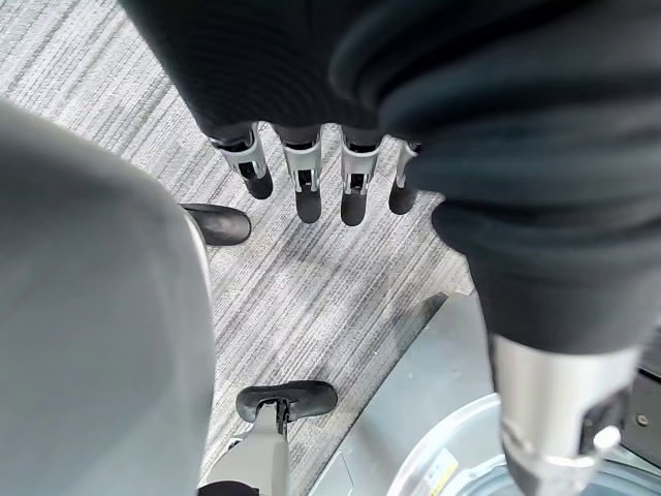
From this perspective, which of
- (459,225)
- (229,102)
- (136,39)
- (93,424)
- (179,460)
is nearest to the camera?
(459,225)

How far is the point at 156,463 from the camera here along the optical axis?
151 mm

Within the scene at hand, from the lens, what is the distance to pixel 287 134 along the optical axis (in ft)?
0.366

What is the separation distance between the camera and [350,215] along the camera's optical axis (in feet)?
0.640

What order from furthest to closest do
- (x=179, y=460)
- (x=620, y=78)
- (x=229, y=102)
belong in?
(x=179, y=460) > (x=229, y=102) > (x=620, y=78)

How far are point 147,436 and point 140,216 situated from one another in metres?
0.099

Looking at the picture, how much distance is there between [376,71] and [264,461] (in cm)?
40.5

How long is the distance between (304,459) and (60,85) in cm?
75.0

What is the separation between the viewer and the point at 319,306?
1.906 feet

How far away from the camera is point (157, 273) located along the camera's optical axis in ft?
0.512

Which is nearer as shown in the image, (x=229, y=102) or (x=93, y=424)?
(x=229, y=102)

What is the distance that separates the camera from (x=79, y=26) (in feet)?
1.632

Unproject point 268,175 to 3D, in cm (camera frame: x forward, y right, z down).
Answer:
(17.4, -3.7, -4.9)

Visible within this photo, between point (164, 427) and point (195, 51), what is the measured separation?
0.161 m

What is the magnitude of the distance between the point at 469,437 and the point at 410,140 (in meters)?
0.411

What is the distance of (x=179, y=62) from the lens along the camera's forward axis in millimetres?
72

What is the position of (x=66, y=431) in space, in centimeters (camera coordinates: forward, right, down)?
(11.1, -9.2, 5.6)

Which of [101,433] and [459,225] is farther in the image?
[101,433]

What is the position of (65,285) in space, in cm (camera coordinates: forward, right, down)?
(11.3, -9.4, 0.6)

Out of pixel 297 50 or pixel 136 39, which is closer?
pixel 297 50

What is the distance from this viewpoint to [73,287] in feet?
0.381

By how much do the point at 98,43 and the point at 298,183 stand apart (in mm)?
571

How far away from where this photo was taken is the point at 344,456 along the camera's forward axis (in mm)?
542
